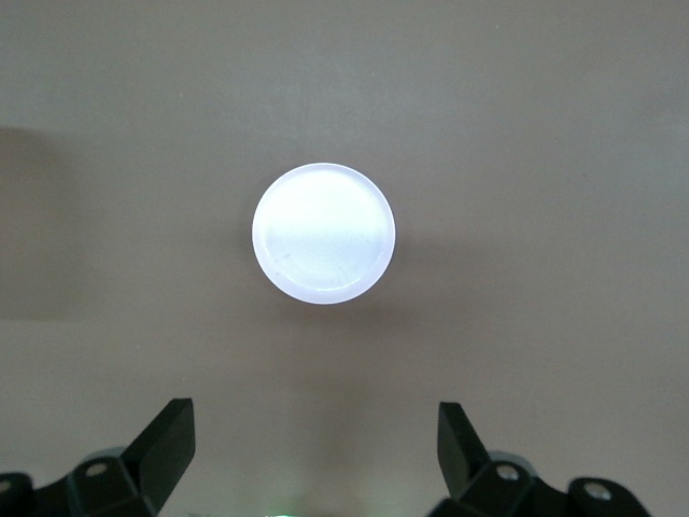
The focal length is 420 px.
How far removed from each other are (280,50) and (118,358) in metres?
0.476

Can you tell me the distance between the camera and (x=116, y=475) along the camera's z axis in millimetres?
106

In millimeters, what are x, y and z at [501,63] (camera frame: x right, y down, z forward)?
(190, -244, 512)

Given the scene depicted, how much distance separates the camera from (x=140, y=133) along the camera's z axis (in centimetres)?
52.6

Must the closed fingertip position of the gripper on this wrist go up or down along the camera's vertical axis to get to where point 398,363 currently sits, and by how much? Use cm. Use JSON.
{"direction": "down", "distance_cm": 8.9}

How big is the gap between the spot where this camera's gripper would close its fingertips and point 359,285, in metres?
0.397

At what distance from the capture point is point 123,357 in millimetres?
594

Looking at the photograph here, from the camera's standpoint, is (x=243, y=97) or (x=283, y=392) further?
(x=283, y=392)

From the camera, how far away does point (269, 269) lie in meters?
0.554

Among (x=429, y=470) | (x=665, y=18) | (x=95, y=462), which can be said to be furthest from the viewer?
(x=429, y=470)

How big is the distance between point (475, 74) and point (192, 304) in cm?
47.9

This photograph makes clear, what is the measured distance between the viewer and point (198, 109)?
521 millimetres

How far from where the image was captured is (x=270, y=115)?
0.523 metres

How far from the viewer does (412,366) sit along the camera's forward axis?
60.0 cm

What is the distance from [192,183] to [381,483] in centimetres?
52.4

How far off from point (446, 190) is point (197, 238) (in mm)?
336

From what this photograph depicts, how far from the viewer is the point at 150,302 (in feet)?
1.890

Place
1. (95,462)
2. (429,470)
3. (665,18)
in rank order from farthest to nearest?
1. (429,470)
2. (665,18)
3. (95,462)

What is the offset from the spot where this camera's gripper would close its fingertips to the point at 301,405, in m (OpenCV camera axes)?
(-0.056, 0.154, 0.450)

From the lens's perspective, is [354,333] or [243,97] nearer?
[243,97]

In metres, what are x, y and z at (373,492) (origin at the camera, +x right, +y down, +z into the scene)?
(0.040, 0.364, 0.648)

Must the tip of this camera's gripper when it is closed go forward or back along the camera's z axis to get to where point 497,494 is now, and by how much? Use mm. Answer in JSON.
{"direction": "back", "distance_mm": 67}

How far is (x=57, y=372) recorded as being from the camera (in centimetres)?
59.9

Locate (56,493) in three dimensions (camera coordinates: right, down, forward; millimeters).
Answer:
(-73, 59, 104)

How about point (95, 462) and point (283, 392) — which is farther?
point (283, 392)

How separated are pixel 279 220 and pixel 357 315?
16.9 centimetres

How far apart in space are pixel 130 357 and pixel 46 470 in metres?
0.242
